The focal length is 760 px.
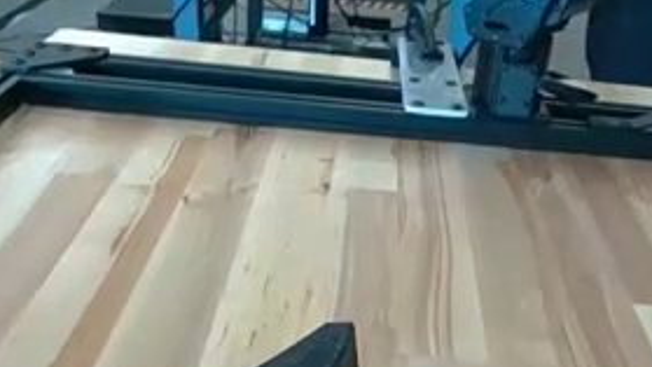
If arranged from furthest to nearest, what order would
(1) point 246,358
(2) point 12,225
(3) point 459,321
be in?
1. (2) point 12,225
2. (3) point 459,321
3. (1) point 246,358

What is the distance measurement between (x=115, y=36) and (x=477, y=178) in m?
0.398

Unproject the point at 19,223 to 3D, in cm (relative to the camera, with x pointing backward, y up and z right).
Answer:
(-45.2, -2.3, -16.7)

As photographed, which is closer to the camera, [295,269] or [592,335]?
[592,335]

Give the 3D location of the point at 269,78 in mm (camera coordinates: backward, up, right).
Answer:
(-635, 84, -43)

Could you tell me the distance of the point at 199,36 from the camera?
5.568 feet

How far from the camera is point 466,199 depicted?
1.647ft

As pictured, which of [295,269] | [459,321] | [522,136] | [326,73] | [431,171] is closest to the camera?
[459,321]

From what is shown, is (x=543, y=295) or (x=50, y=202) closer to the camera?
(x=543, y=295)

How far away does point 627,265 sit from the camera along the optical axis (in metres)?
0.436

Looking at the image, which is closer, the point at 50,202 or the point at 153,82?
the point at 50,202

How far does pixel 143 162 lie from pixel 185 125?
0.065 m

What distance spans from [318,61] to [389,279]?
35.1 centimetres

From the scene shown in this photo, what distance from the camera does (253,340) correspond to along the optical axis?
365 mm

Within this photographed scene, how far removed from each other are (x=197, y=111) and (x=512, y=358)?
33.3 centimetres

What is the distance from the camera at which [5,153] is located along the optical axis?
20.79 inches

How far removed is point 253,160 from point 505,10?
21.0cm

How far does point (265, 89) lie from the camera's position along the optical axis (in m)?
0.627

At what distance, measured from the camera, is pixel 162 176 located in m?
0.512

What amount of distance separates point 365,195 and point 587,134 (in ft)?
0.646

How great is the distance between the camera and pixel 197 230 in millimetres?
454

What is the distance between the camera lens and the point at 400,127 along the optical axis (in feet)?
1.919

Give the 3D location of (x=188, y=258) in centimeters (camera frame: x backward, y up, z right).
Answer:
(-42.6, -4.1, -7.3)
